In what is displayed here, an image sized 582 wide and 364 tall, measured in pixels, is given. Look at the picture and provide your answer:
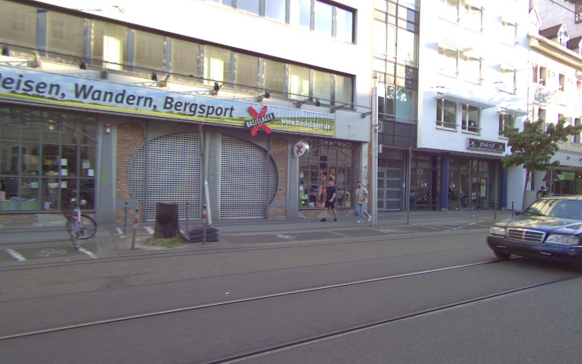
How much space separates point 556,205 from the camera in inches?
357

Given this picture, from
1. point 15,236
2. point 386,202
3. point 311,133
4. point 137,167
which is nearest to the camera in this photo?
point 15,236

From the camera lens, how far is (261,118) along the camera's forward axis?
47.4 ft

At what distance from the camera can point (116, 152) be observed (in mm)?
12296

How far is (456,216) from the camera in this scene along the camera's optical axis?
1760 centimetres

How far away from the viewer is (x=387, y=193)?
20.7 meters

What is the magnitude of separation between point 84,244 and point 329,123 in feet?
36.6

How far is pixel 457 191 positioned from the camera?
23.8 metres

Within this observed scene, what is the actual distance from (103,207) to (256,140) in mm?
6308

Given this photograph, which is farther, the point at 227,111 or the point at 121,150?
the point at 227,111

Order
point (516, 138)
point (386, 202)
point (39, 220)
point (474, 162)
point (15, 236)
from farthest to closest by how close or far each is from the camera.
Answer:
point (474, 162) → point (386, 202) → point (516, 138) → point (39, 220) → point (15, 236)

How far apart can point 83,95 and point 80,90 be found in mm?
209

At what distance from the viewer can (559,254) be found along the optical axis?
704 cm

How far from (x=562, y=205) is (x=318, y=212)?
9543mm

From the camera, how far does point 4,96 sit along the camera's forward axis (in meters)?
10.3

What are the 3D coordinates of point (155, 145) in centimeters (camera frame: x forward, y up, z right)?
(1311, 131, -503)

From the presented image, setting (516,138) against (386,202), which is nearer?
(516,138)

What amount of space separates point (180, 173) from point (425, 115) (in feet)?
45.6

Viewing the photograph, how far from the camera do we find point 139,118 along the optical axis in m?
12.6

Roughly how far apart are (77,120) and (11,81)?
6.55 feet

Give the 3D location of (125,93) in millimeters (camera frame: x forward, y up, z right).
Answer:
(11928, 2865, -5593)

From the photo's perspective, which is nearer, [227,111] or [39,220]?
[39,220]

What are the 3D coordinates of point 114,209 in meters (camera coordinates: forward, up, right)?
(12.29, -0.92, -6.18)
